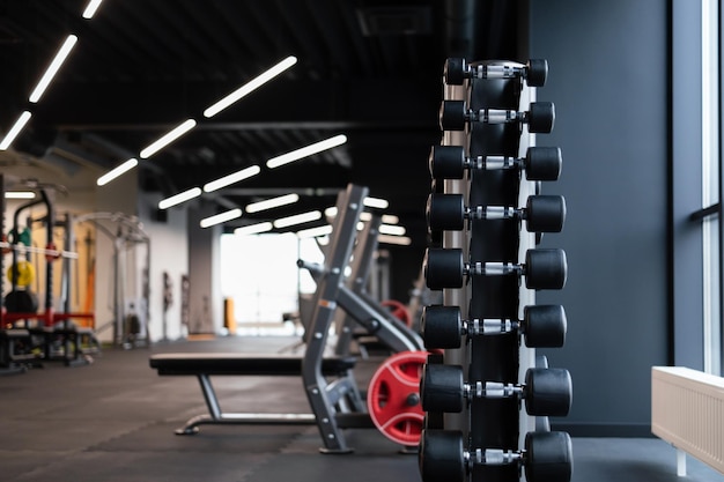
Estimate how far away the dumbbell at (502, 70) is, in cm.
295.5
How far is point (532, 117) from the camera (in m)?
2.910
